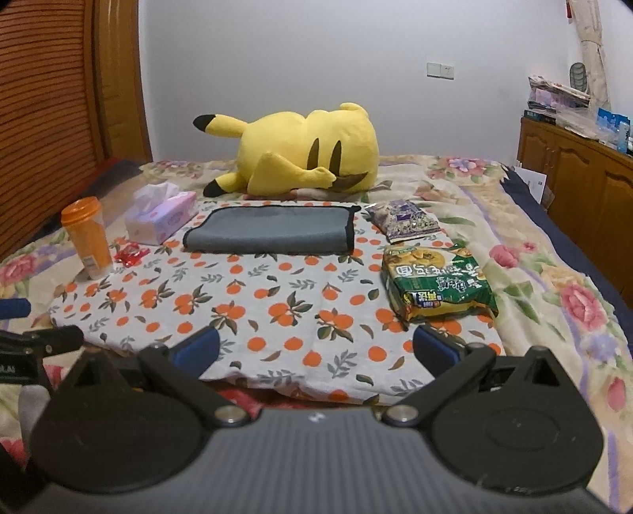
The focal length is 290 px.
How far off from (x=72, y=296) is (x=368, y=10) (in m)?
1.899

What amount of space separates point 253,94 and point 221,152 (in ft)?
1.500

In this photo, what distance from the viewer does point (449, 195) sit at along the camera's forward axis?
76.9 centimetres

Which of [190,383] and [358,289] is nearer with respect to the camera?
[190,383]

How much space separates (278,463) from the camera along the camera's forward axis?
1.65 inches

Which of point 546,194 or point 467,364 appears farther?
point 546,194

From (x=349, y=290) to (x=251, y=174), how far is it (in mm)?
495

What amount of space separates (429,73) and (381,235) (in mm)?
1482

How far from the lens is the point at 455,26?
46.95 inches

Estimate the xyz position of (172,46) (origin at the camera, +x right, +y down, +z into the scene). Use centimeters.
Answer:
(-99.7, -146.0, 142.0)

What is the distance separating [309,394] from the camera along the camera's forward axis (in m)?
0.275

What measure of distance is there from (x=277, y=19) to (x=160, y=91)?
3.129 ft

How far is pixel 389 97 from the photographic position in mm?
1529

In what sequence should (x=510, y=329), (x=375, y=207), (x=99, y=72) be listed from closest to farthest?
(x=510, y=329) → (x=375, y=207) → (x=99, y=72)

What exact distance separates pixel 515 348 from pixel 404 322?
0.155m

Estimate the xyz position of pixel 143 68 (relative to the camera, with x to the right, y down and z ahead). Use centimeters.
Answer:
(-125.9, -138.3, 149.8)

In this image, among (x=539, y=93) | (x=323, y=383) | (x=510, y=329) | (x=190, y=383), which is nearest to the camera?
(x=190, y=383)

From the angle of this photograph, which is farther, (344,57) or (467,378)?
(344,57)

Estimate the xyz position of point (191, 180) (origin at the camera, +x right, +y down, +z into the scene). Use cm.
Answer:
(-44.5, -27.9, 94.0)

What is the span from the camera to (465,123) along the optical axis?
153.2 centimetres

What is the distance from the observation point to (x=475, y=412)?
51mm

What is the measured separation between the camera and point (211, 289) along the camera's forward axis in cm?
40.7

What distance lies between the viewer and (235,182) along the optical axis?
0.825 m
